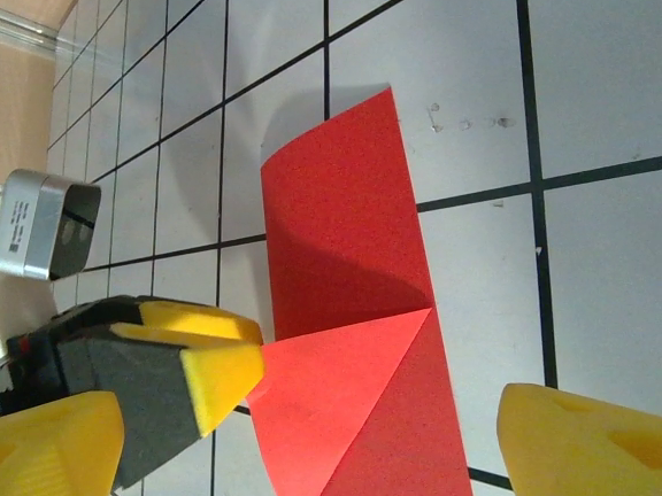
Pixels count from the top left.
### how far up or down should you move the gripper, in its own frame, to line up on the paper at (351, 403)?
8.3 centimeters down

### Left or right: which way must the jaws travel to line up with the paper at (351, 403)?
right

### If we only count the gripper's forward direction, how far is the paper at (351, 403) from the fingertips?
8.3 centimeters

